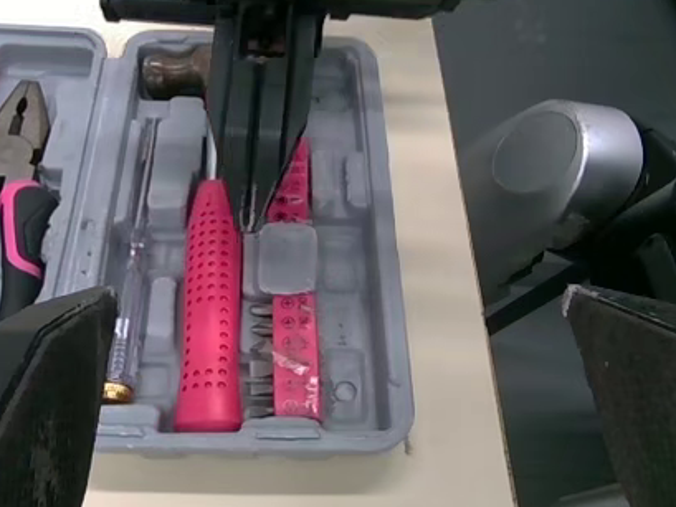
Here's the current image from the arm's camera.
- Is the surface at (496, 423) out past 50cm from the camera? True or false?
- false
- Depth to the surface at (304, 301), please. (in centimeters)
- roughly 23.9cm
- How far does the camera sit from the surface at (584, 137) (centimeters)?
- roughly 38.0cm
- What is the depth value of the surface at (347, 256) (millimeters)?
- roughly 268mm
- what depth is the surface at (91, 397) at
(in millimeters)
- roughly 87mm
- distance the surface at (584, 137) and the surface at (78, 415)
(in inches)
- roughly 14.0in
